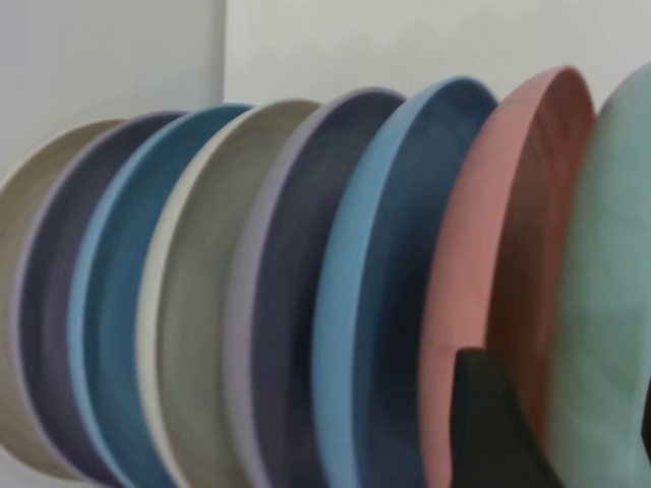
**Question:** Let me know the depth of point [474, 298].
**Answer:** 14.7 centimeters

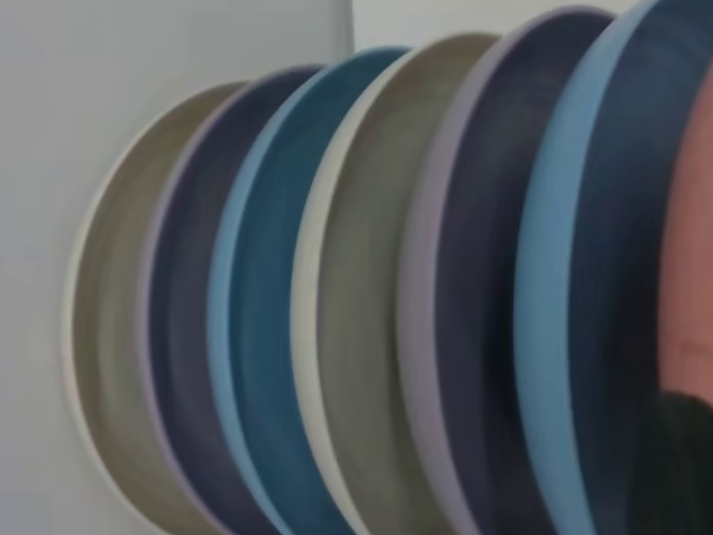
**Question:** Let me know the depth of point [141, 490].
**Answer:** 35.0 centimeters

